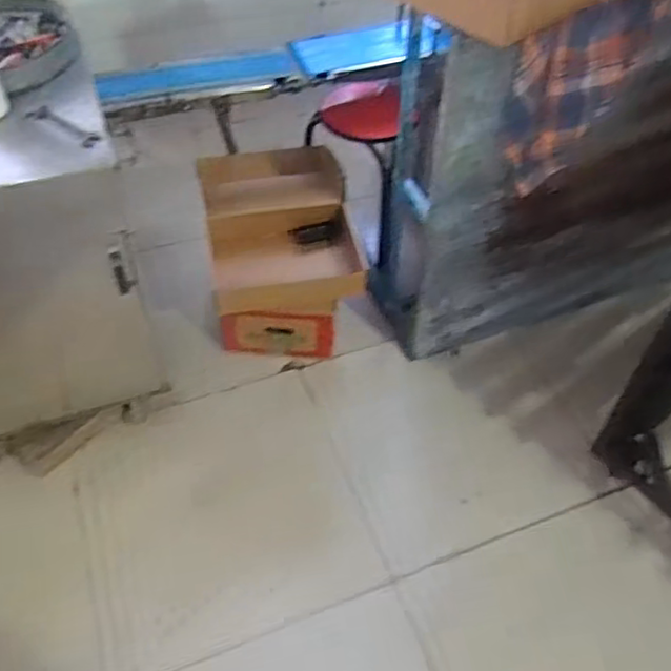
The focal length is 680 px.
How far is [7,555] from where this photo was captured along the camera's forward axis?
4.916 ft

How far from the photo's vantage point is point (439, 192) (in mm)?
1466

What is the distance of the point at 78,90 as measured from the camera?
1301 mm

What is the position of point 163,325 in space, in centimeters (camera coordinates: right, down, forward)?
(-44.9, -2.9, 176.4)

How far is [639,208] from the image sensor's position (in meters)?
1.710

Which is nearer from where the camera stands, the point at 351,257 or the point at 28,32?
the point at 28,32

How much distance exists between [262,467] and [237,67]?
103.1cm

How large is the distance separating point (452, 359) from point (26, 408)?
111.2 centimetres

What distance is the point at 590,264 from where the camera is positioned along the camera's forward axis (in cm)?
180.9

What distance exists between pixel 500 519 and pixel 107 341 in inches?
40.97

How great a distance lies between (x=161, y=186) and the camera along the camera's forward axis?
2.504 metres

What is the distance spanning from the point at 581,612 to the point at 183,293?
117.7 centimetres

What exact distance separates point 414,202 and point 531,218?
0.980ft

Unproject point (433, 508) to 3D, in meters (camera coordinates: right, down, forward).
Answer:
(0.223, 0.390, 1.597)

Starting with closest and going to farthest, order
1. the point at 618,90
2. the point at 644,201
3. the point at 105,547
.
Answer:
the point at 618,90, the point at 105,547, the point at 644,201

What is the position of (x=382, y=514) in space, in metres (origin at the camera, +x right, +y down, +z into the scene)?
(0.106, 0.404, 1.596)

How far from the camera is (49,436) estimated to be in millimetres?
1669

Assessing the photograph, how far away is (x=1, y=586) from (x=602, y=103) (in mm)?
1610

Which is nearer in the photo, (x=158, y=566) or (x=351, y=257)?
(x=158, y=566)

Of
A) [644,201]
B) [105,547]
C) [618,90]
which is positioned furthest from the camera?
[644,201]

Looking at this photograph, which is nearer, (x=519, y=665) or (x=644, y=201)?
(x=519, y=665)

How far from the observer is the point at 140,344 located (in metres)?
1.739

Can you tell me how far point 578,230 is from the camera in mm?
1716
